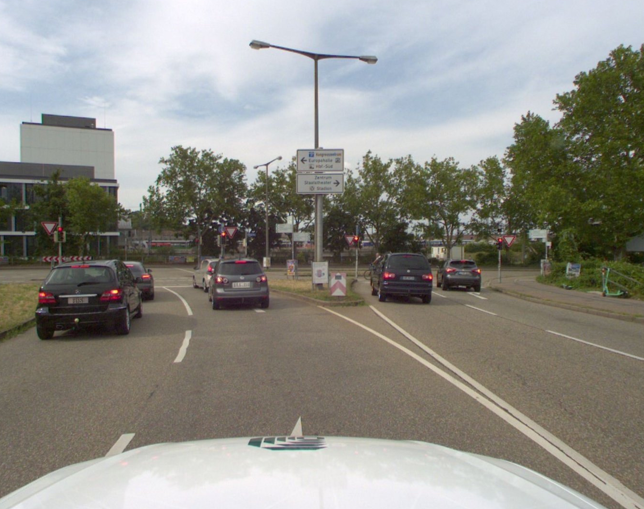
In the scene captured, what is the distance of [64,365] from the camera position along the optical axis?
6.81m

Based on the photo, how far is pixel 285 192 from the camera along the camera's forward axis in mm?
53741

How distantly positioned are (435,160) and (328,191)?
49238mm

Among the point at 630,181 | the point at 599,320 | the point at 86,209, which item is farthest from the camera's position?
the point at 86,209

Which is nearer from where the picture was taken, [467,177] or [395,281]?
[395,281]

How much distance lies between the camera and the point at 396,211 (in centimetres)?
6208

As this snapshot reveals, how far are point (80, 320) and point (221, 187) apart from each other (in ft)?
136

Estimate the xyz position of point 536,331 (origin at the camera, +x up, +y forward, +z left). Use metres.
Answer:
(-1.63, 10.36, -4.48)

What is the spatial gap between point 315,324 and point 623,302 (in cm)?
1221

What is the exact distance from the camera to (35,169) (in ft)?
209

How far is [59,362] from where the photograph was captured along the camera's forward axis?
7078 mm

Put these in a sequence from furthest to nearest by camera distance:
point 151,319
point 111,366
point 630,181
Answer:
point 630,181
point 151,319
point 111,366

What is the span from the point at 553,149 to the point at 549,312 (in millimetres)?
35832

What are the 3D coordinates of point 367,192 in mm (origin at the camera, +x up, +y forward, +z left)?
(7695, 59056, -5393)

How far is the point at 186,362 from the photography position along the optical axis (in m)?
6.90

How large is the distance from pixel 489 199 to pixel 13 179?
65.2 metres

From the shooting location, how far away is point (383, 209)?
2325 inches

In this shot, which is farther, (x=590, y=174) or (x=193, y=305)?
(x=590, y=174)

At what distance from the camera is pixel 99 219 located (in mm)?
46779

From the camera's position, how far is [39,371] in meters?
6.47

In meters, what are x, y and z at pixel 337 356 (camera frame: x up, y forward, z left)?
(-1.61, 7.51, -0.20)

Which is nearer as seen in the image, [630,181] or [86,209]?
[630,181]

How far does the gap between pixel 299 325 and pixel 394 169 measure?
180 feet
